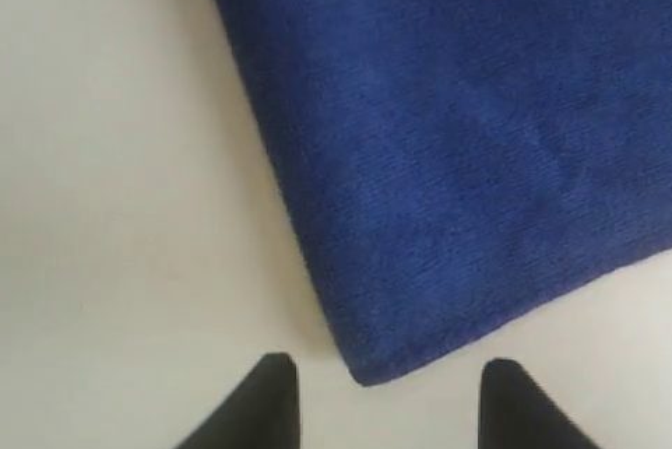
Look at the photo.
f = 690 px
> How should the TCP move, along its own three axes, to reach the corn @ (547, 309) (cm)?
no corn in view
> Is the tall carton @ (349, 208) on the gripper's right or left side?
tall carton not found
